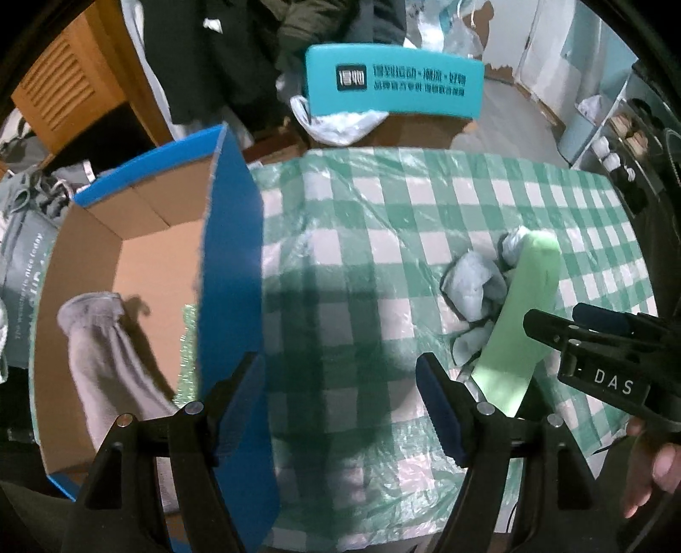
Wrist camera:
The z-distance from the camera to the surface at x=401, y=94 is thirty-seven centimetres.
The z-distance from the camera to the surface at x=435, y=198 is twenty-seven centimetres.
The z-distance from the camera to the surface at x=284, y=129 is sixty-seven centimetres.
The z-distance from the camera to the surface at x=287, y=238 is twenty-four centimetres.
